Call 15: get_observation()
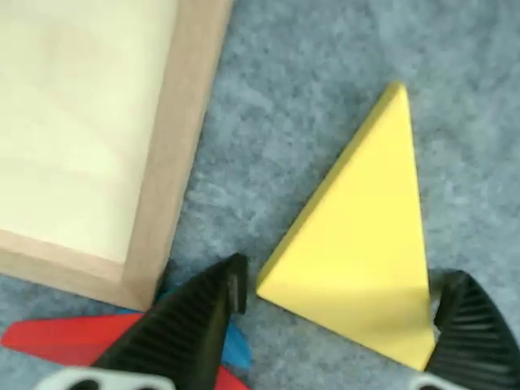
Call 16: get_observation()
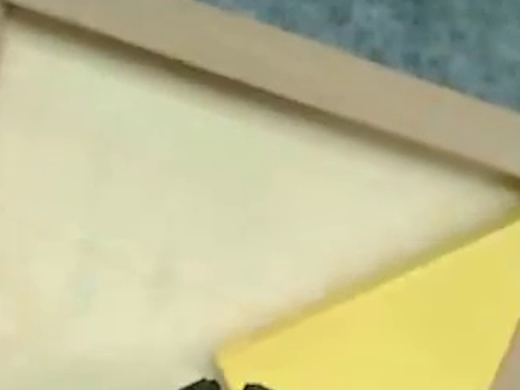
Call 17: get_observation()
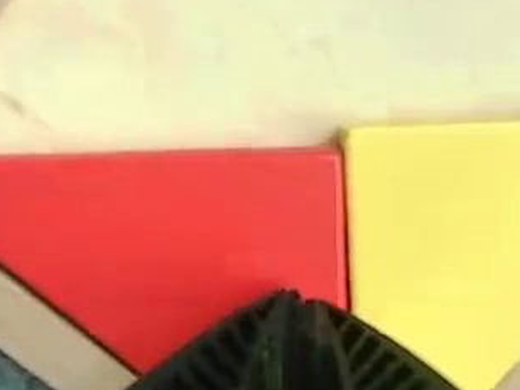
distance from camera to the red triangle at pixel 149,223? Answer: 12.3 centimeters
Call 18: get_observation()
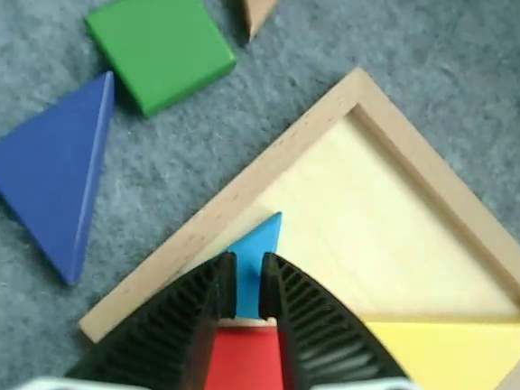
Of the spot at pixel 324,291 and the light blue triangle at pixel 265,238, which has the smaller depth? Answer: The spot at pixel 324,291
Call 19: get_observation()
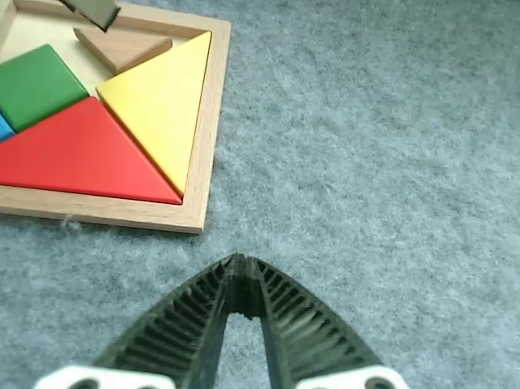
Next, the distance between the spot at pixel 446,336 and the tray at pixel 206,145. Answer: 13.9 centimeters
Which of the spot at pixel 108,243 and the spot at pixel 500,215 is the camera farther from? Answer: The spot at pixel 500,215
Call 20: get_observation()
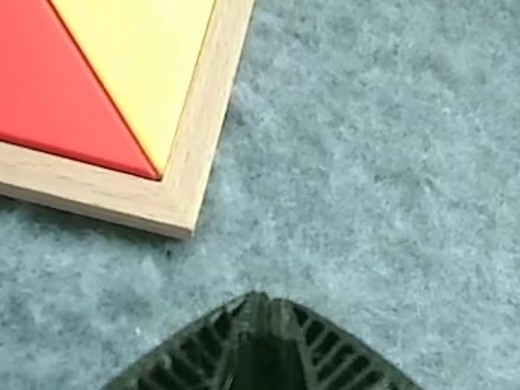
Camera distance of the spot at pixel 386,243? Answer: 17.5 centimeters
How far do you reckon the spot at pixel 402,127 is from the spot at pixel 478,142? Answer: 2.3 centimeters
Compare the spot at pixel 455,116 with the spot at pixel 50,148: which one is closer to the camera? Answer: The spot at pixel 50,148
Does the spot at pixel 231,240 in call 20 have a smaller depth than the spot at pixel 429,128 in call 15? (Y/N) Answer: N
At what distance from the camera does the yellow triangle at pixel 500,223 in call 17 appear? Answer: 12.1 centimeters
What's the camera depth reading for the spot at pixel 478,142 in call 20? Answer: 19.1 centimeters
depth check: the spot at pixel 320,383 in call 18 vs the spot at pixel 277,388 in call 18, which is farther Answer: The spot at pixel 277,388 in call 18
